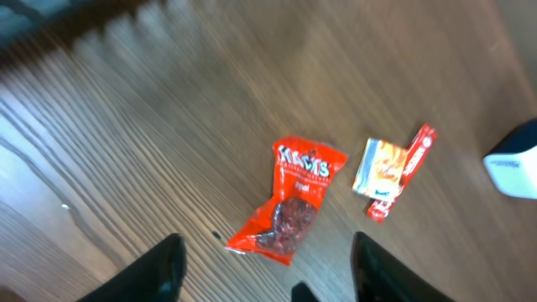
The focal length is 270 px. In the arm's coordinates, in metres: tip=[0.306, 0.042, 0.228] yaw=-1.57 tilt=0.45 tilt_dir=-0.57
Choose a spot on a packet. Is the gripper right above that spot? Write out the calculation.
Packet: pixel (271, 235)
Where the gripper would land: (217, 163)
Offset right in the image ≈ 0.054 m
Offset up in the image ≈ -0.074 m
Image right, in the arm's axes = (cos(yaw), sin(yaw)) = (cos(-1.57), sin(-1.57)) = (0.001, -1.000)
Image up, in the arm's axes = (-sin(yaw), cos(yaw)) = (1.000, 0.001)
Move = offset right * image right + offset up * image up = 0.054 * (0.001, -1.000) + (-0.074) * (1.000, 0.001) = (-0.074, -0.054) m
New position = tip + move = (0.306, 0.042) + (-0.074, -0.054) = (0.232, -0.012) m
Distance to move = sqrt((-0.074)^2 + (-0.054)^2) = 0.092 m
Lined up (within 0.02 m)? 0.092 >= 0.02, so no
